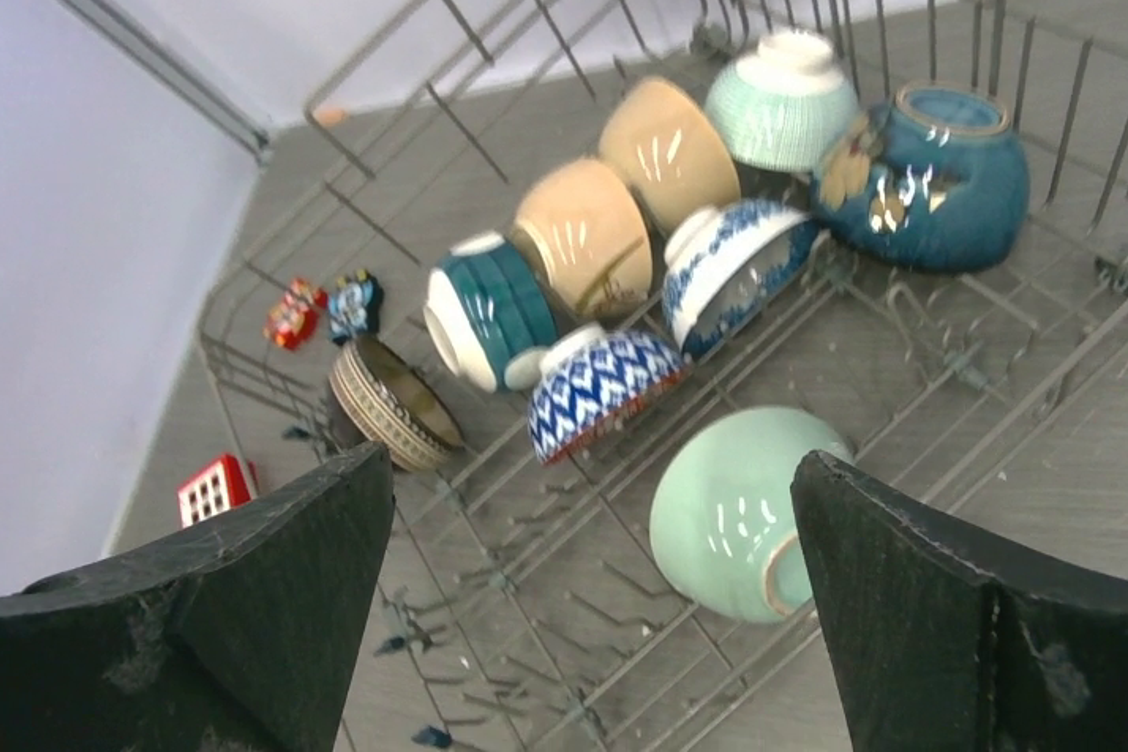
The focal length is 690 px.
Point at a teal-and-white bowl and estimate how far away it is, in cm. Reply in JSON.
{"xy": [782, 103], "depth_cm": 44.0}
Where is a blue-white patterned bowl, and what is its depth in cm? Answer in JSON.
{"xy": [615, 368], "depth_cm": 39.4}
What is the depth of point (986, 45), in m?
0.519
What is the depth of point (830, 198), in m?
0.385
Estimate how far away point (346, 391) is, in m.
0.448
